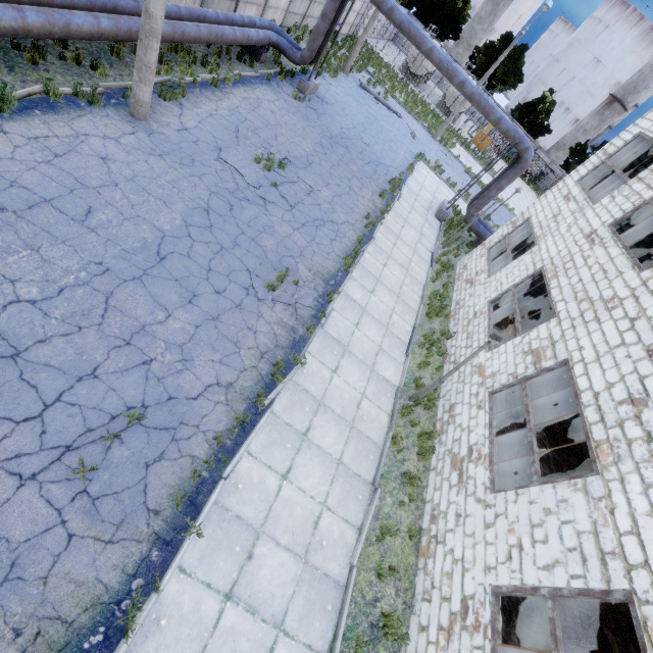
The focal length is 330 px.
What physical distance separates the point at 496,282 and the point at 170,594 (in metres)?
13.0

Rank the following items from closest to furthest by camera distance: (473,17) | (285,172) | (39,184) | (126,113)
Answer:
(39,184) < (126,113) < (285,172) < (473,17)

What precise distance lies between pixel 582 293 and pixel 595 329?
1503 mm

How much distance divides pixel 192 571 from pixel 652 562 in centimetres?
639

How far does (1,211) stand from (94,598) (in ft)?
22.4

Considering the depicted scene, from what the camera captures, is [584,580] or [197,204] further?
[197,204]

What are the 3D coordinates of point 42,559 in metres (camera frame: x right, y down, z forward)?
(-3.72, 3.05, 4.27)

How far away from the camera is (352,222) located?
1341 centimetres

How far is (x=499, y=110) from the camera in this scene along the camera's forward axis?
608 inches

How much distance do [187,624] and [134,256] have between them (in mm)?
6766

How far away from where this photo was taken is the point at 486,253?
1507cm

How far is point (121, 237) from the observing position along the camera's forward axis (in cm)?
733

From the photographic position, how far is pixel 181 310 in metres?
7.19

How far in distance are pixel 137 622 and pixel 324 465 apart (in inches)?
152

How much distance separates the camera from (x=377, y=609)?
244 inches

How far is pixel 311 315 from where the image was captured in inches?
367

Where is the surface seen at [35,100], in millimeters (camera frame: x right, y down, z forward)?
(-7103, -5510, 7961)

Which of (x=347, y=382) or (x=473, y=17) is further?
(x=473, y=17)

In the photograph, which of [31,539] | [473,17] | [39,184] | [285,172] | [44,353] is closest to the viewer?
[31,539]

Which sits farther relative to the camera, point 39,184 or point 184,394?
point 39,184

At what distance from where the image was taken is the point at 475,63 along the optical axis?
158 feet

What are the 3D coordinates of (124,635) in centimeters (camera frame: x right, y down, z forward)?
(-264, 404, 428)

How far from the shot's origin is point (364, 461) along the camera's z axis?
7.76 metres
